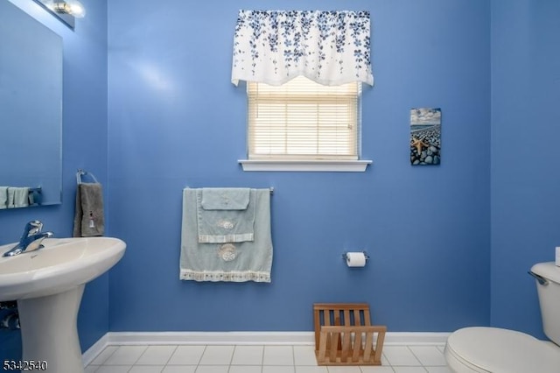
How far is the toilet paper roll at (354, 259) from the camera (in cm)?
159.4
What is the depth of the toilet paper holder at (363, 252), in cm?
168.2
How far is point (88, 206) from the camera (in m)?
1.43
